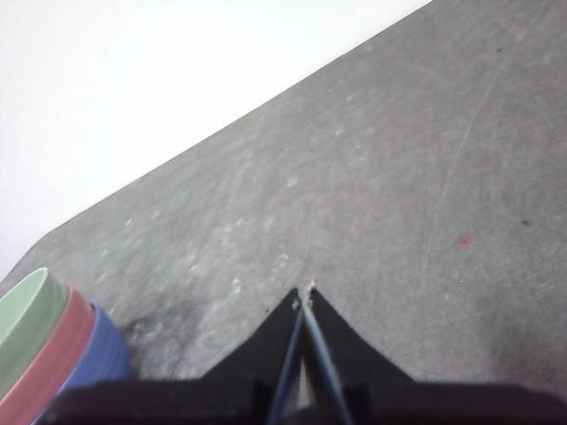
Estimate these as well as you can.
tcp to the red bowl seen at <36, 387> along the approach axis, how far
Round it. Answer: In the gripper's forward direction, the gap from the tips to the red bowl seen at <36, 387> measures 0.10 m.
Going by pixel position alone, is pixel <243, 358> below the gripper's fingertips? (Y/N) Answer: Y.
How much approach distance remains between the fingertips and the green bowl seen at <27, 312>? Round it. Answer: The along-axis distance from the fingertips to the green bowl seen at <27, 312> works out to 0.12 m.
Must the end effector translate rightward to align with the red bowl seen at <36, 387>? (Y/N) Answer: N
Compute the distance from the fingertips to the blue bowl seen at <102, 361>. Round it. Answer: From the fingertips, the distance to the blue bowl seen at <102, 361> comes to 0.25 m.
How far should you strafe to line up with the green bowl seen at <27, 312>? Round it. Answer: The off-center distance of the green bowl seen at <27, 312> from the gripper centerline is 0.18 m to the left.
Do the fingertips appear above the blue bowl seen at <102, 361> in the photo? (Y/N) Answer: Y.
